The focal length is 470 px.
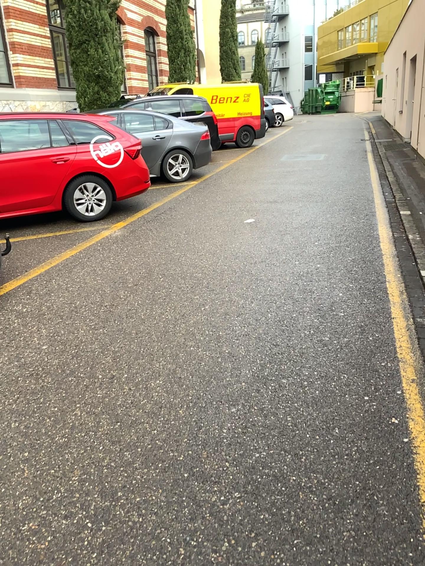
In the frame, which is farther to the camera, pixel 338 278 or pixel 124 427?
pixel 338 278

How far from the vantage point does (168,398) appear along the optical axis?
8.40ft

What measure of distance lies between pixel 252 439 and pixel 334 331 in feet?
4.05

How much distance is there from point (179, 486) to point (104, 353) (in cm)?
127

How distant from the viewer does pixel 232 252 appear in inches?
192

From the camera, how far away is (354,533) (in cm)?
174

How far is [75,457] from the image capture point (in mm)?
2150

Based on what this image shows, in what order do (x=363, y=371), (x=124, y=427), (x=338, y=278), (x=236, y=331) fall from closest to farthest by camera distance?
(x=124, y=427), (x=363, y=371), (x=236, y=331), (x=338, y=278)

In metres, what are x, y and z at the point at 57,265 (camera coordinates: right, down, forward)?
(-1.56, -0.12, 4.76)

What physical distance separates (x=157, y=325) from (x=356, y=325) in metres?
1.41

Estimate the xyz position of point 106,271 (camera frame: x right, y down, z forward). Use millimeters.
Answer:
(-1014, -47, 4535)

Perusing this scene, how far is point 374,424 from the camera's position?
229 cm

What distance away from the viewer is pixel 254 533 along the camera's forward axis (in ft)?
5.73

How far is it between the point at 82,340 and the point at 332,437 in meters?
1.80

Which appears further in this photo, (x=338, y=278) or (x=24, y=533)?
(x=338, y=278)

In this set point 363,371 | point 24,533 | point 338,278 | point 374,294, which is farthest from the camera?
point 338,278

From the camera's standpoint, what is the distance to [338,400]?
248 cm

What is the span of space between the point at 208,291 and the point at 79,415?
1.76m

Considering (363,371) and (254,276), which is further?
(254,276)

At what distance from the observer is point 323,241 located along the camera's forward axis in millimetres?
4992

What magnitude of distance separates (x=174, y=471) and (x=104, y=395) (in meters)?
0.72

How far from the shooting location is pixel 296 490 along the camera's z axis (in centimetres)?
192

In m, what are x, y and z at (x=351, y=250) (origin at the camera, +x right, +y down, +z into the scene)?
(1.40, -0.27, 4.69)
